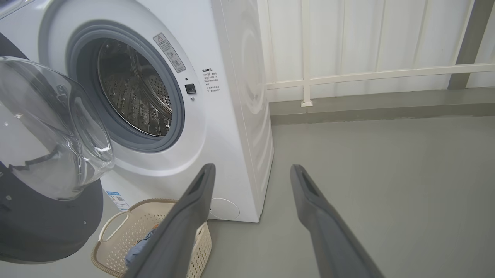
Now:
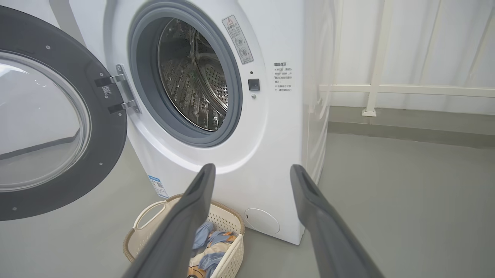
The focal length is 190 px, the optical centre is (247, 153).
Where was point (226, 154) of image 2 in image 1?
[178, 155]
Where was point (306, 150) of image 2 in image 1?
[245, 139]
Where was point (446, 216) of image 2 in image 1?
[371, 176]
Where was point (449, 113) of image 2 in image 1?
[370, 95]
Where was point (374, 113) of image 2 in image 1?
[311, 103]
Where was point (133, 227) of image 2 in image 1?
[99, 240]
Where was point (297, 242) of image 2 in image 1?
[256, 220]
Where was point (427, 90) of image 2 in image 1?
[349, 78]
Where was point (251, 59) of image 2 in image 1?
[184, 68]
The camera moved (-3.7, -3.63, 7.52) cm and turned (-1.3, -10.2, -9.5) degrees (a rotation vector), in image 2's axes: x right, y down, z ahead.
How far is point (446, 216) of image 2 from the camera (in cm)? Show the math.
Match in image 1: (371, 176)
Lens distortion: too large to triangulate
Depth by eye ≈ 57.7 cm
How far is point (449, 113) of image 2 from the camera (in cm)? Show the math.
Match in image 1: (370, 95)
Lens distortion: too large to triangulate
Depth by eye ≈ 100.3 cm
